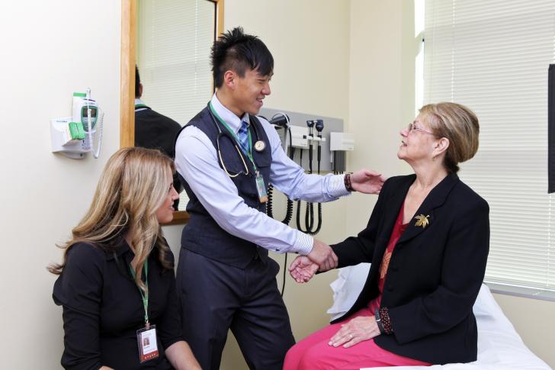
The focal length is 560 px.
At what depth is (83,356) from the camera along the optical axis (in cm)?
151

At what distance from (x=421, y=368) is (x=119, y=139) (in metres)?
1.28

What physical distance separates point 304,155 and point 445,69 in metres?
0.96

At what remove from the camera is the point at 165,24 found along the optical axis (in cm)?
222

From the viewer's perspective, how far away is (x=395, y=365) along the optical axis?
69.2 inches

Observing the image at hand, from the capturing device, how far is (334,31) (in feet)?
10.5

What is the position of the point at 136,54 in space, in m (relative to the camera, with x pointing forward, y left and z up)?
(2.07, 0.52, 0.48)

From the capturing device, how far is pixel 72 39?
1862mm

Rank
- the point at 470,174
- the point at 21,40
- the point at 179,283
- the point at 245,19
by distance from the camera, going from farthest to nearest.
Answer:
the point at 470,174 → the point at 245,19 → the point at 179,283 → the point at 21,40

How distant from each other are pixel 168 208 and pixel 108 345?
437 millimetres

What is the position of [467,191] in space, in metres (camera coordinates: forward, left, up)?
(1.82, -0.62, -0.02)

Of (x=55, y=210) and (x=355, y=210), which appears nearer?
(x=55, y=210)

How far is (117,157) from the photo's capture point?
1640 millimetres

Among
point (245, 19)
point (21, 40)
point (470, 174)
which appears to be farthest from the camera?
point (470, 174)

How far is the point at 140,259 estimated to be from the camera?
5.41ft

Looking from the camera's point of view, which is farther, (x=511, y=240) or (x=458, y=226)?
(x=511, y=240)

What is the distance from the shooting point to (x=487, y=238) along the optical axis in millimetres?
1756

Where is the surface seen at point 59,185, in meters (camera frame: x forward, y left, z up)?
(1.83, 0.72, 0.00)

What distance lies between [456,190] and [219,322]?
0.96 m

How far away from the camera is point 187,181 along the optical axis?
2.04 metres

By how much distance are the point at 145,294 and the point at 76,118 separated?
24.4 inches

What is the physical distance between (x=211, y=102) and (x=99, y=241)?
77 cm
